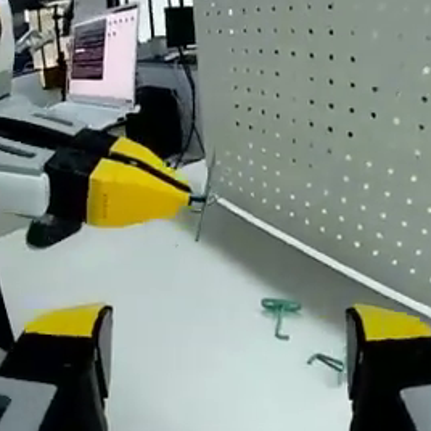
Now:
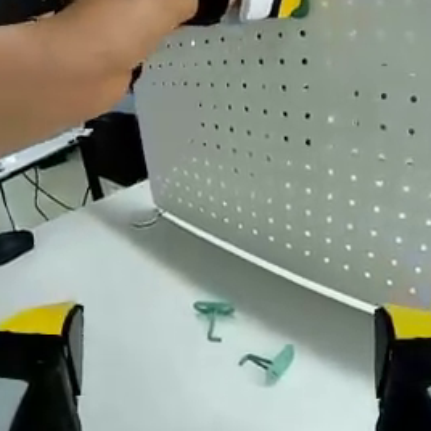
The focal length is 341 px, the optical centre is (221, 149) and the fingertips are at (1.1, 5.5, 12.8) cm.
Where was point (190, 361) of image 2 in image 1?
[254, 357]
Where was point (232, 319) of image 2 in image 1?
[299, 317]
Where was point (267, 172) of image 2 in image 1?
[324, 165]
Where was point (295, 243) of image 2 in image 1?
[345, 235]
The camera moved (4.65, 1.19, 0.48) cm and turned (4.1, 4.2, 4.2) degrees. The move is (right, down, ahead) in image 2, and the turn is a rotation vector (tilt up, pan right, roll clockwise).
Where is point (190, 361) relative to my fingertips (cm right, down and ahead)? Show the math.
In image 1: (254, 357)
Lens distortion: too large to triangulate
Estimated depth ≈ 28.6 cm
Right of the camera ≈ -3.0 cm
Down from the camera ≈ 20.7 cm
Offset = (right, down, depth) - fingertips = (-3.0, 20.7, 28.6) - (1.1, 5.5, 12.8) = (-4.1, 15.2, 15.8) cm
Would the fingertips close on that exact spot? no
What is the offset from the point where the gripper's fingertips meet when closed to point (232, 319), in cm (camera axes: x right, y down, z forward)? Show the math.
In image 1: (299, 317)
Lens distortion: too large to triangulate
Estimated depth ≈ 33.8 cm
Right of the camera ≈ 1.2 cm
Down from the camera ≈ 18.5 cm
Offset = (right, down, depth) - fingertips = (1.2, 18.5, 33.8) - (1.1, 5.5, 12.8) = (0.1, 13.0, 21.0) cm
Would the fingertips close on that exact spot? no
